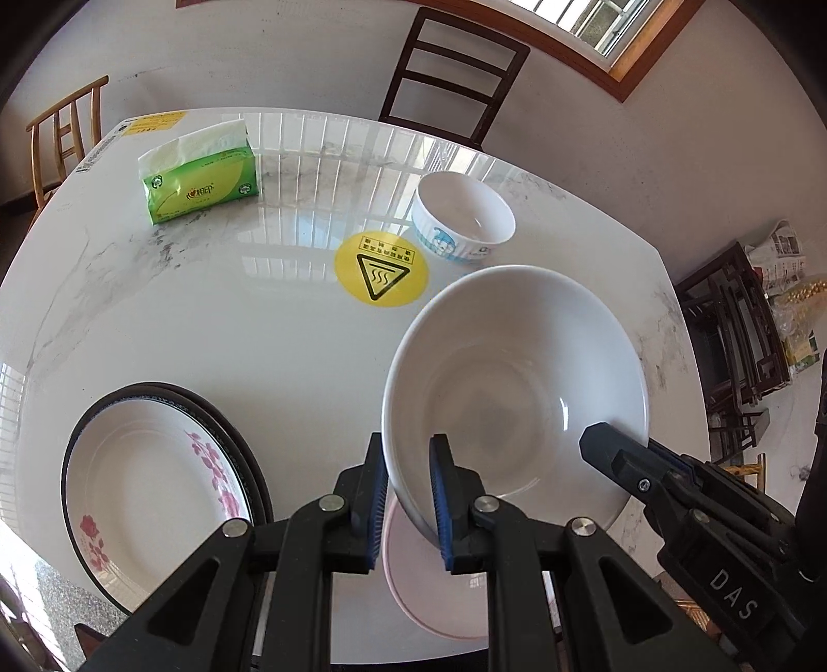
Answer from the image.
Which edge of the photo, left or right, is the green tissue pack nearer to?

Left.

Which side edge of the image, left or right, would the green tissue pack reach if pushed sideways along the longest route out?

Right.

